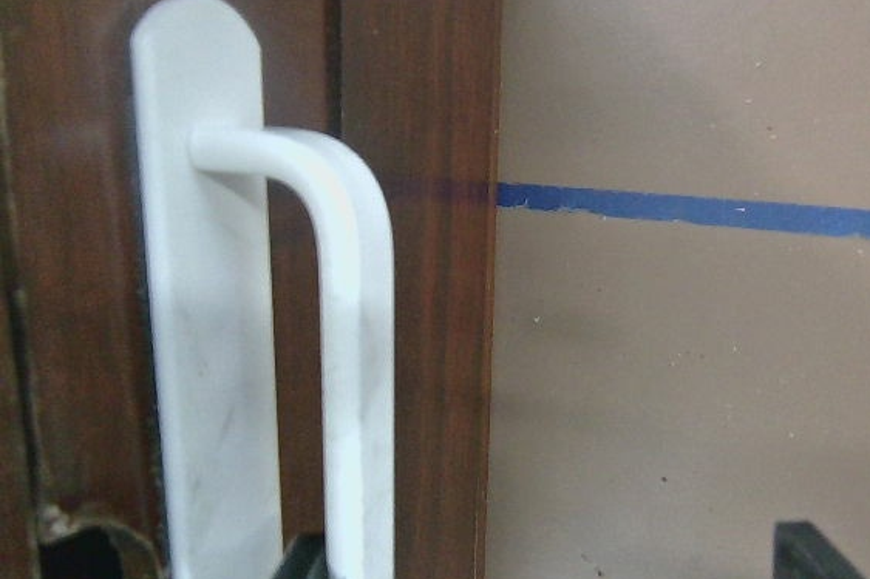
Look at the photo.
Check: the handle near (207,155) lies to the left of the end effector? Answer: yep
